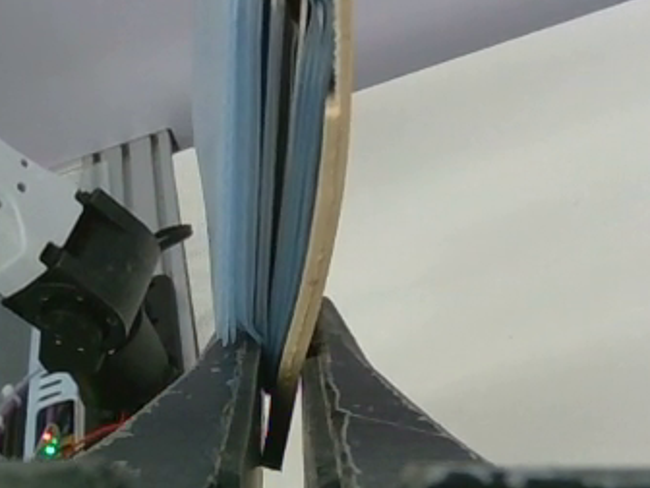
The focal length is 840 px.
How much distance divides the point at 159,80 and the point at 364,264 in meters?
0.301

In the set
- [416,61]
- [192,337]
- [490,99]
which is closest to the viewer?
[192,337]

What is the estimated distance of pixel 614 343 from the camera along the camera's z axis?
52.0cm

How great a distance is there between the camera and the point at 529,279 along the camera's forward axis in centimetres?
57.3

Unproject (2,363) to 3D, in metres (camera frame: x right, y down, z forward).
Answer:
(-0.247, 0.091, 0.632)

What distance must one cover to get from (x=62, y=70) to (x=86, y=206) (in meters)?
0.318

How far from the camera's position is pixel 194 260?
66.8 cm

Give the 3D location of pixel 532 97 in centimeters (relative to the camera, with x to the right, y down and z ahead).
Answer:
(17.6, -12.4, 71.4)

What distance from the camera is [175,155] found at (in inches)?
30.74

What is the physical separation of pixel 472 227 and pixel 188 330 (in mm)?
222

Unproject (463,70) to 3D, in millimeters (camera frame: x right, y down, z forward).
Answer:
(126, -159, 767)

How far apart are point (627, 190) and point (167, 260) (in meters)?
0.355

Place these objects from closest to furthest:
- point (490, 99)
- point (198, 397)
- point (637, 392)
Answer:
point (198, 397) → point (637, 392) → point (490, 99)

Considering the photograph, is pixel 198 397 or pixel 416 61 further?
pixel 416 61

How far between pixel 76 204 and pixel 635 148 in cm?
41.3

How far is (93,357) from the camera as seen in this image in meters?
0.492

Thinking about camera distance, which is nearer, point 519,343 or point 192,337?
point 519,343

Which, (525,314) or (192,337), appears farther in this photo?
(192,337)

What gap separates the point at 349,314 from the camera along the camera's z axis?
59.0cm

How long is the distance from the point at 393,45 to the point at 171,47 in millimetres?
215

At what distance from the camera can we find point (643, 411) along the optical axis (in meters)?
0.483

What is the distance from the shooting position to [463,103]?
732mm

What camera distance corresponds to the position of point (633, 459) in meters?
0.465
